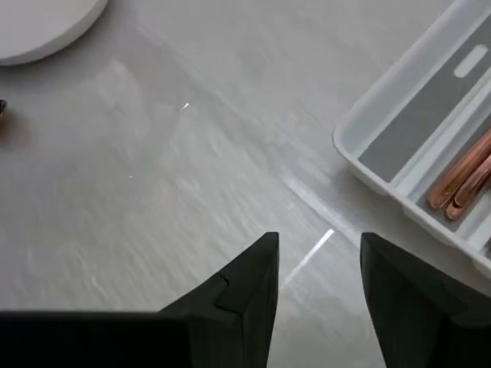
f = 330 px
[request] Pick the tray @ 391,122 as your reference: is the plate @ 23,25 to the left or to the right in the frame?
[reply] left
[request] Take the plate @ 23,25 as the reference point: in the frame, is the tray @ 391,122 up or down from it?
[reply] down
